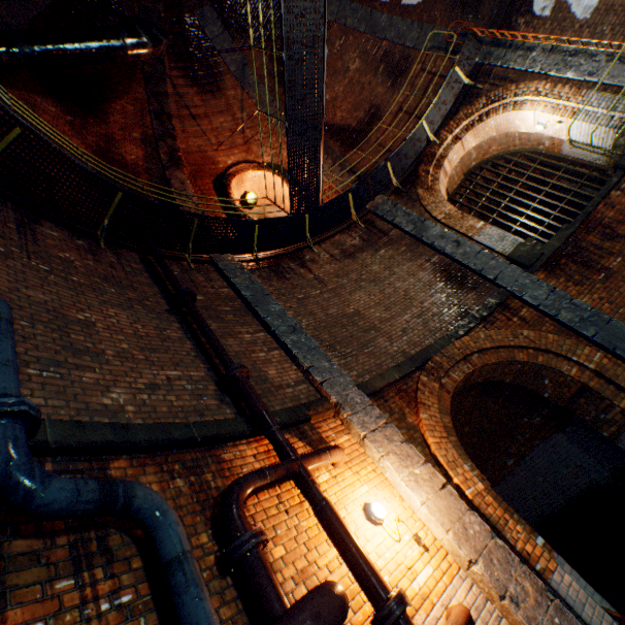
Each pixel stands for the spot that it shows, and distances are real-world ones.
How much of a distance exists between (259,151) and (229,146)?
1058mm

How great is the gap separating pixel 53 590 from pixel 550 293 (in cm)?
906

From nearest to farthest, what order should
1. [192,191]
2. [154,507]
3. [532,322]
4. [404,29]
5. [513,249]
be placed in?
[154,507] → [532,322] → [513,249] → [192,191] → [404,29]

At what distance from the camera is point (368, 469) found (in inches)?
187

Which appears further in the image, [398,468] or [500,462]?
[500,462]

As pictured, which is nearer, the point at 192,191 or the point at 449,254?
the point at 449,254

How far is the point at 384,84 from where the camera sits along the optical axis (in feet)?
38.3

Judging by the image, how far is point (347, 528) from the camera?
330 cm

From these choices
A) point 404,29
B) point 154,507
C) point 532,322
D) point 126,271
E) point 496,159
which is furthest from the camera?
point 496,159

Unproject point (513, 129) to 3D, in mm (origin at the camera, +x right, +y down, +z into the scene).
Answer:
(6161, -5621, 9933)

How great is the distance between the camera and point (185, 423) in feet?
12.1

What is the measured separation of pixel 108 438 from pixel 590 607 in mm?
5763

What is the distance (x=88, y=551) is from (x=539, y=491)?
11485 mm

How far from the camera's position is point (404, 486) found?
452 cm

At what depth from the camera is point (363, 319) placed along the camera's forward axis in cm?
787

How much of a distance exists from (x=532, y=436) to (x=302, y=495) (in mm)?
7954

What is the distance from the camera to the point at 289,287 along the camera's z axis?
8.45 meters

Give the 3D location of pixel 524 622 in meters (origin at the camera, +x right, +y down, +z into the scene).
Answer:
(2.28, 3.33, 3.55)

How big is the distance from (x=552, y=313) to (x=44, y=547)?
8.75 m

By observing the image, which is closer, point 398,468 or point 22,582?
point 22,582

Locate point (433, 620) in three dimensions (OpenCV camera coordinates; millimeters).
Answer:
(1241, 3144, 3391)

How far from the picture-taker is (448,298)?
27.0ft

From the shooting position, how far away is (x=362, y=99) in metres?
12.0
